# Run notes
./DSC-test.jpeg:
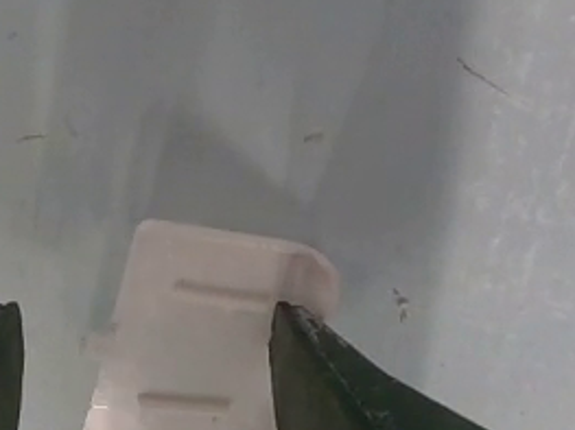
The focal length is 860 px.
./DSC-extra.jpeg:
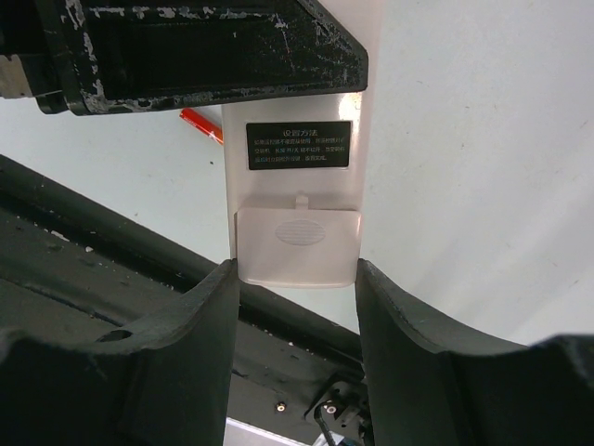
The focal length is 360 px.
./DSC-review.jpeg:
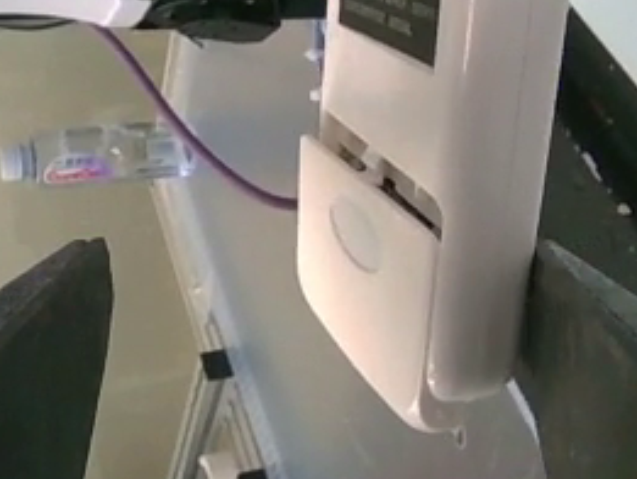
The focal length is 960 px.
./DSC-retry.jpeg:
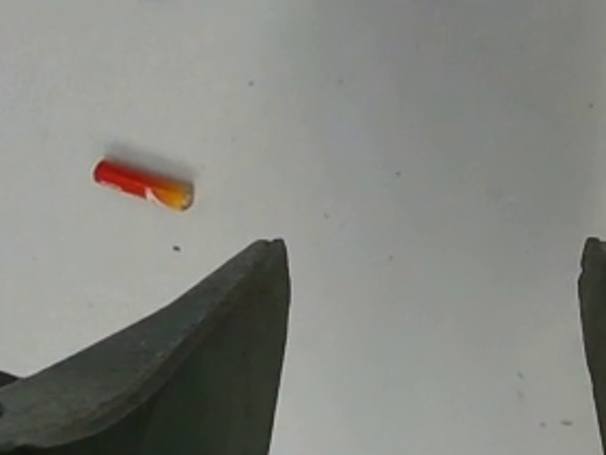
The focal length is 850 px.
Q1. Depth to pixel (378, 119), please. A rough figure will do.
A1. Roughly 13in.

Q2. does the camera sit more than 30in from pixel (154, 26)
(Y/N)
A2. N.

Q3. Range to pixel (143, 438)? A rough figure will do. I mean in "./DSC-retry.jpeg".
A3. It's about 3in away.

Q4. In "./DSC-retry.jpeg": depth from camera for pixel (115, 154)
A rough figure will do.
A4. Looks like 15in.

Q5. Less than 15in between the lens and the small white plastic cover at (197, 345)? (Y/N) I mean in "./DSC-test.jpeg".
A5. Y.

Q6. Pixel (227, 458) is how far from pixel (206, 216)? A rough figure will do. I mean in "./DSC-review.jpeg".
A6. They're about 9in apart.

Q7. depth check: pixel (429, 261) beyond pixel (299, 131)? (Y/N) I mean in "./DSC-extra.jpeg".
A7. Y.

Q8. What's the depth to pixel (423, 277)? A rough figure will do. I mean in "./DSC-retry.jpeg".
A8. That's 13in.

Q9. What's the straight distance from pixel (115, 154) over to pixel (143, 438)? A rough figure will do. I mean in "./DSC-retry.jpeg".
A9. roughly 12in

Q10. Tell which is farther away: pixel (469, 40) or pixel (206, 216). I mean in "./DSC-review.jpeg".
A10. Pixel (206, 216) is the more distant one.

